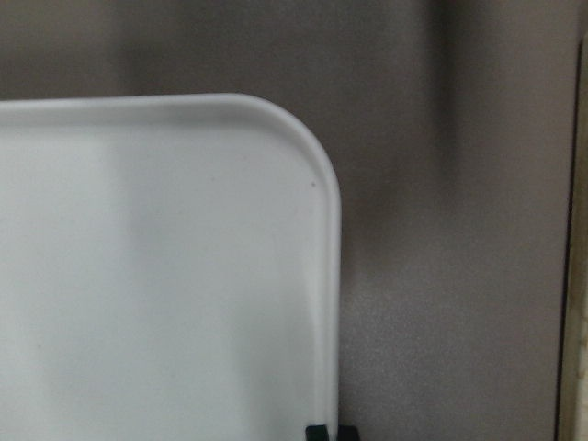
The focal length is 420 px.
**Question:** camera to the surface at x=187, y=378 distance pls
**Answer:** Roughly 20.0 centimeters.

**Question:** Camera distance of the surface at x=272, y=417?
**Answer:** Estimated at 20.0 centimeters.

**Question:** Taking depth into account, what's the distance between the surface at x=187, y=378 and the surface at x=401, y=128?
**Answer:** Straight line: 15.0 centimeters.

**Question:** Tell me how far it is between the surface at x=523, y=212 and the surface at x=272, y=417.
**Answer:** About 14.6 centimeters.

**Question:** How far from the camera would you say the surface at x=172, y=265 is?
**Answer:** Approximately 19.0 centimeters.

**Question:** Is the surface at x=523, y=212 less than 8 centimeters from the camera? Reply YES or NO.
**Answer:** NO

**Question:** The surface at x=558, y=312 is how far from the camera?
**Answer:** 19.2 centimeters or so.

